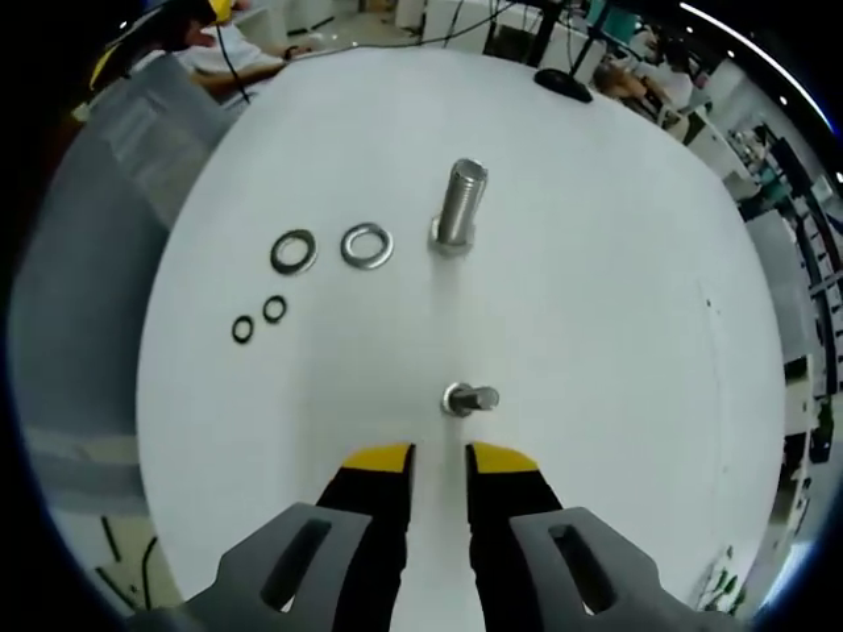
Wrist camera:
What's the actual width across the small washer @ 373,262? Answer: About 0.035 meters
What depth would a depth sensor at the camera report for the small washer @ 373,262? Answer: About 0.173 meters
